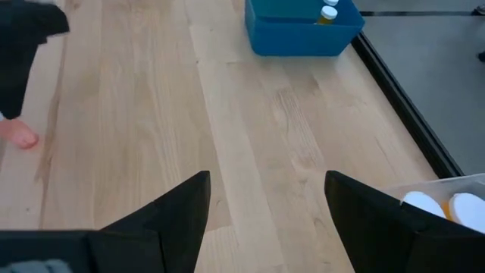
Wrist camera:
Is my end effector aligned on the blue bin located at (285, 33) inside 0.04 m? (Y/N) N
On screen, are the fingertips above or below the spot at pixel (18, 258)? above
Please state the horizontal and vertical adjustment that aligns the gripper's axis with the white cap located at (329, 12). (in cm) right by 12.9 cm and up by 10.8 cm
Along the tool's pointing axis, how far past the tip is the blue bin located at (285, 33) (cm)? around 31.3 cm
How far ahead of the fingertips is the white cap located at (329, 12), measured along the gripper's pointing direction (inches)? around 13.8 in
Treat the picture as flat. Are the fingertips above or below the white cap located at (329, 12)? below
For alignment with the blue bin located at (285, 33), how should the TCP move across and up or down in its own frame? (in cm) right by 5.3 cm and up by 7.3 cm
